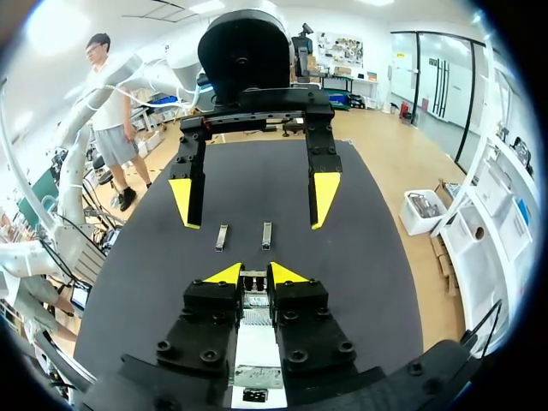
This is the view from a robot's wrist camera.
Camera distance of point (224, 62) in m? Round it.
0.10 m
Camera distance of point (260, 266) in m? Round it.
0.29 m
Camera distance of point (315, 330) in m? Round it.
0.06 m
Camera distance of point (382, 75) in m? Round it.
2.50 m
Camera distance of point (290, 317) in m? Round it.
0.06 m
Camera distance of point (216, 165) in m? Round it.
0.54 m
